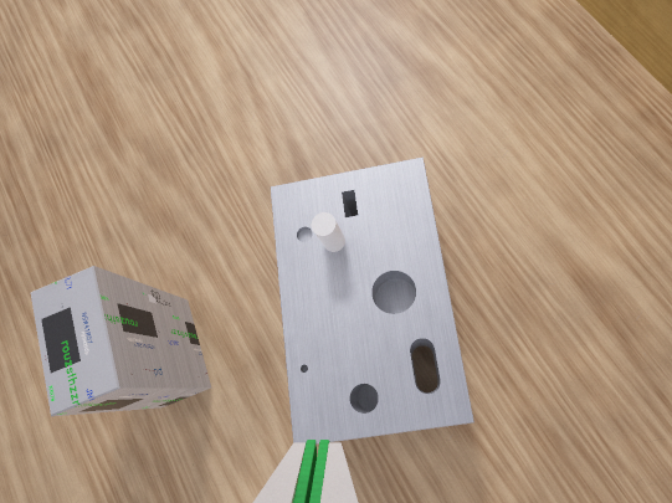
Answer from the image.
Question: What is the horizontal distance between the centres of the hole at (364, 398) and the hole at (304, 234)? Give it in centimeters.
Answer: 11cm.

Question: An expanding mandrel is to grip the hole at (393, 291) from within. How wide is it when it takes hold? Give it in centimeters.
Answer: 3cm.

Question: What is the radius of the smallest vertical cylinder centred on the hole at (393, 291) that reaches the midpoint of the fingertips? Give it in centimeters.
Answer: 7cm.

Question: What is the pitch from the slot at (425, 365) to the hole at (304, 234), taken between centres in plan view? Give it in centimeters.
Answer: 12cm.

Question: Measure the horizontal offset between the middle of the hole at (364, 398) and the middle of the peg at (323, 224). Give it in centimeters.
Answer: 10cm.

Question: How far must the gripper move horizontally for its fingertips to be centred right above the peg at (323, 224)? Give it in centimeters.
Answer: 11cm.

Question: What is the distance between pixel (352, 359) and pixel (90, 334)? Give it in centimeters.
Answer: 14cm.

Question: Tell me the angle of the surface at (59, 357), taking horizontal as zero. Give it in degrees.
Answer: 0°.

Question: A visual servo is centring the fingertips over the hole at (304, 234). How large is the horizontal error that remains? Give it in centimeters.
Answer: 13cm.

